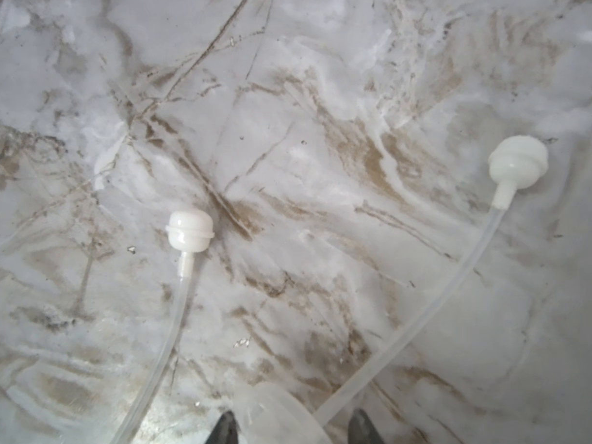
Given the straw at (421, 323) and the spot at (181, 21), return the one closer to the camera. The straw at (421, 323).
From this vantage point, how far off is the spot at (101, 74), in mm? Roughly 174 mm.
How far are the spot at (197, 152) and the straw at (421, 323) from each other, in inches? Roughly 5 in.
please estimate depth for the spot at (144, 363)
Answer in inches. Roughly 5 in.
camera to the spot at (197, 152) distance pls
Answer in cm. Roughly 16 cm.
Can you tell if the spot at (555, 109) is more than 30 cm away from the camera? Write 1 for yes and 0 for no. 0
